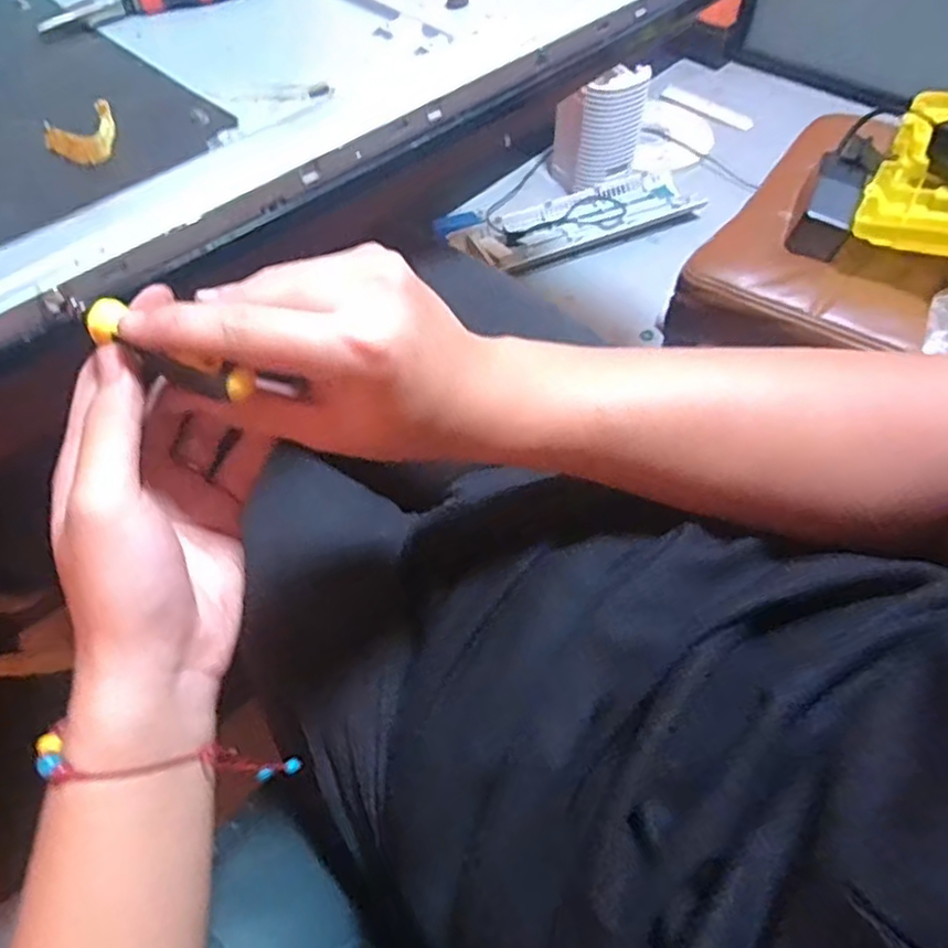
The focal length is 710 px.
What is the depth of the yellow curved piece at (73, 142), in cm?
36.5
